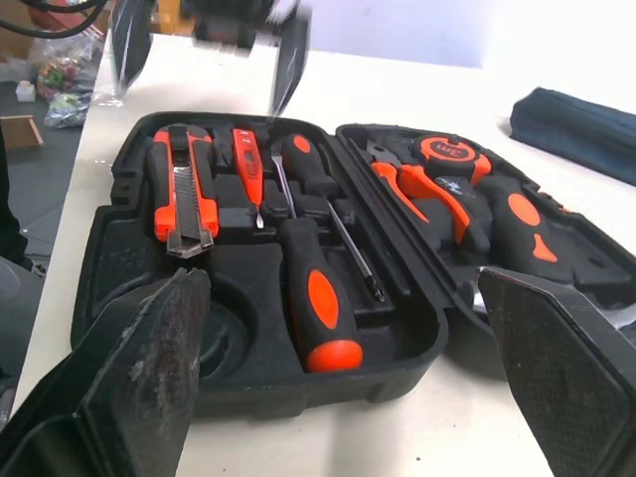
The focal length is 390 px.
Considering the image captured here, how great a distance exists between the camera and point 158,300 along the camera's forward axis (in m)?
0.07

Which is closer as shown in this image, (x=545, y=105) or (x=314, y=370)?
(x=314, y=370)

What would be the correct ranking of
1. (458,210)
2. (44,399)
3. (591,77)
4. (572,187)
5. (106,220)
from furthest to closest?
(591,77)
(572,187)
(458,210)
(106,220)
(44,399)

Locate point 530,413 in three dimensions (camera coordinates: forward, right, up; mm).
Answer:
(77, 42, -35)

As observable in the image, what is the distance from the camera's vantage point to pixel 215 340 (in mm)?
146

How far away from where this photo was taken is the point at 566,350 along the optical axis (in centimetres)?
6.6

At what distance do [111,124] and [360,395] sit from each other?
296 millimetres

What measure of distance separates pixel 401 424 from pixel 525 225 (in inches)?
5.73

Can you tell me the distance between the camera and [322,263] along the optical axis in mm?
178

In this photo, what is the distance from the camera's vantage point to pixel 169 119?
0.28 m

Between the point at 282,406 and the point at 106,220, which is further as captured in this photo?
the point at 106,220

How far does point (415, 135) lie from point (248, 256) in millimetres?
222

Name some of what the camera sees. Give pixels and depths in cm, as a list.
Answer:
- tool case (259, 383): 12.5 cm

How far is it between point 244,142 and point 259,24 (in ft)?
0.25

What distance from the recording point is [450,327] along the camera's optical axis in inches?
6.68

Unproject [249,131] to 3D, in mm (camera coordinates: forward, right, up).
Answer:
(292, -52, 80)

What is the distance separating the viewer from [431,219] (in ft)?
0.76

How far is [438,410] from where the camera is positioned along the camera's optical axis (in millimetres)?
157
